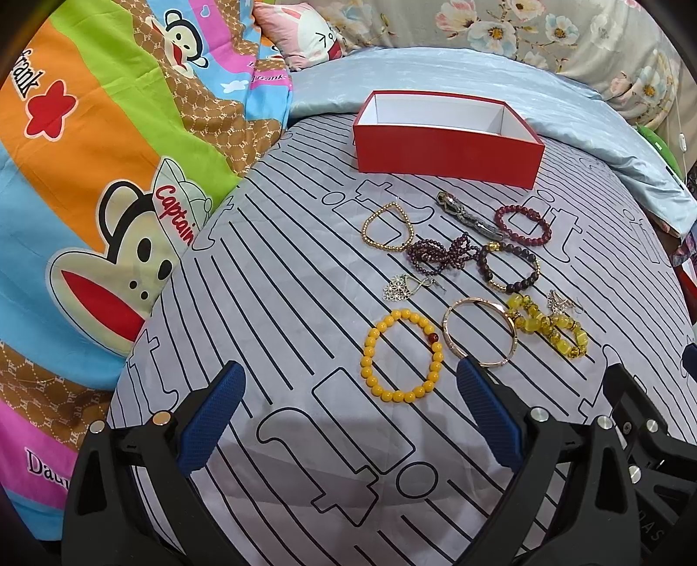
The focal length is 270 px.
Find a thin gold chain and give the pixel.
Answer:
(387, 227)

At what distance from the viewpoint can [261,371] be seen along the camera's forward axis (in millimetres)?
186

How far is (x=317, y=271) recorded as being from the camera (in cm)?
23.5

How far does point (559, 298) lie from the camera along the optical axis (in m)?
0.182

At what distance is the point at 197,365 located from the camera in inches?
7.57

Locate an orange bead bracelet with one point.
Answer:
(401,355)

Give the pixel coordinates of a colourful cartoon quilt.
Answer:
(87, 209)

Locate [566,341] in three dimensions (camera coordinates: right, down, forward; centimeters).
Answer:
(17.5, 4.7, 15.8)

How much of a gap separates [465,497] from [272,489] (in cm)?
12.4

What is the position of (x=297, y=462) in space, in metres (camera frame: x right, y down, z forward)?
(-0.033, 0.117, 0.144)

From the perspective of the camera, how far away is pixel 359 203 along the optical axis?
27.9 cm

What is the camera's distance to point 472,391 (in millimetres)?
93

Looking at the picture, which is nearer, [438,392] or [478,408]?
[478,408]

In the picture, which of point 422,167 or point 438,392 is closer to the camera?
point 438,392

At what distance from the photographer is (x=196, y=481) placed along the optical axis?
13.2 cm

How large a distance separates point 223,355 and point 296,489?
12.0 centimetres

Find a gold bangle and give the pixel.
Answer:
[479,331]

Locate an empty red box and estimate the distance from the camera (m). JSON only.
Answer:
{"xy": [448, 139], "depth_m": 0.250}

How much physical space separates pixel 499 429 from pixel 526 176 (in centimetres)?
30.7

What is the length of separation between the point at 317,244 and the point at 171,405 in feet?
0.654

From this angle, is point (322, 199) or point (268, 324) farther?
point (322, 199)

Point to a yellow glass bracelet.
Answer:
(549, 327)

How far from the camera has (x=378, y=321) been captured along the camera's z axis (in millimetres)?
200
